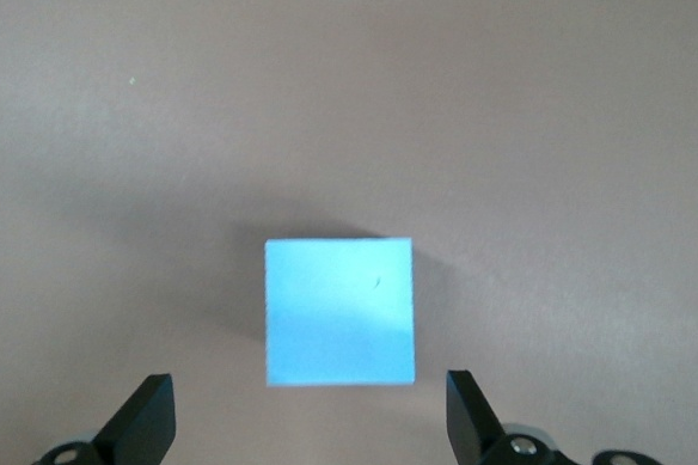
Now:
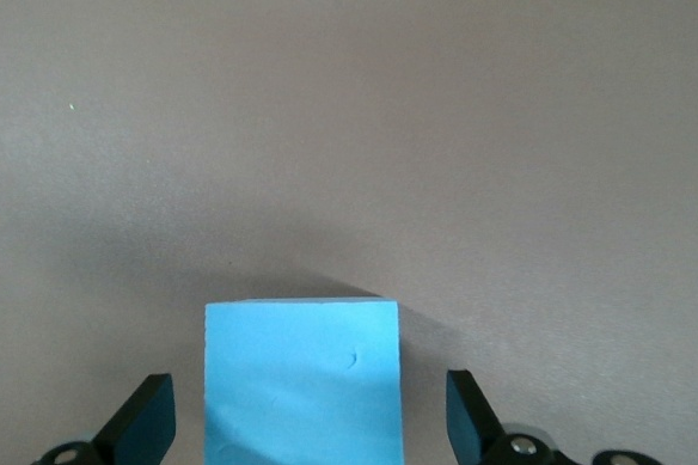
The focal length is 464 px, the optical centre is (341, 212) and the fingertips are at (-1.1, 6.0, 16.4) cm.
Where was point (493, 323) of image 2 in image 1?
[483, 261]
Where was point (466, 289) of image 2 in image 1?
[463, 234]
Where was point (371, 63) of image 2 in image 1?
[384, 45]
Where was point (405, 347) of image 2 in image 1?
[415, 277]
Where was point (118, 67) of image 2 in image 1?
[171, 46]
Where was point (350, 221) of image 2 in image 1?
[368, 179]
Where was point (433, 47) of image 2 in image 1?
[438, 31]
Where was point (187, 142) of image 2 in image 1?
[231, 112]
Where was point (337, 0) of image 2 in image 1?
out of view
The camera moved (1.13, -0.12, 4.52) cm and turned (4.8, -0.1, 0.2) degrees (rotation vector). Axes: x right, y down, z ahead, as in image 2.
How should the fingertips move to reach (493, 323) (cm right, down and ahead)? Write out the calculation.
In image 1: (483, 261)
Lens distortion: small
Without the rotation = (483, 261) rotated by (-4.8, 0.1, -0.2) degrees = (486, 300)
Disparity in y = 300 - 323 = -23 px
Pixels from centre = 300 - 212 = 88 px
Depth = (focal length * move down - pixels from centre * move ahead) / disparity = (464 * (-0.12) - 88 * 4.52) / (-23) = (-55.68 - 397.76) / (-23) = -453.44 / (-23) = 19.7 cm
Right of the camera = (x - centre x) * depth / focal length = (493 - 341) * 19.7 / 464 = 6.5 cm
Down from the camera = (y - centre y) * depth / focal length = (323 - 212) * 19.7 / 464 = 4.7 cm
Offset = (right, down, depth) - fingertips = (6.5, 4.7, 19.7) - (-1.1, 6.0, 16.4) = (7.6, -1.3, 3.3) cm
Between the fingers? no
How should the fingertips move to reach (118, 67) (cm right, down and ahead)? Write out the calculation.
In image 1: (171, 46)
Lens distortion: small
Without the rotation = (171, 46) rotated by (-4.8, 0.1, -0.2) degrees = (176, 89)
Disparity in x = 176 - 118 = 58 px
Pixels from centre = 176 - 341 = -165 px
Depth = (focal length * move right - pixels from centre * move ahead) / disparity = (464 * 1.13 - (-165) * 4.52) / 58 = (524.32 - (-745.8)) / 58 = 1270.12 / 58 = 21.9 cm
Right of the camera = (x - centre x) * depth / focal length = (118 - 341) * 21.9 / 464 = -10.5 cm
Down from the camera = (y - centre y) * depth / focal length = (67 - 212) * 21.9 / 464 = -6.8 cm
Offset = (right, down, depth) - fingertips = (-10.5, -6.8, 21.9) - (-1.1, 6.0, 16.4) = (-9.4, -12.8, 5.5) cm
Between the fingers? no
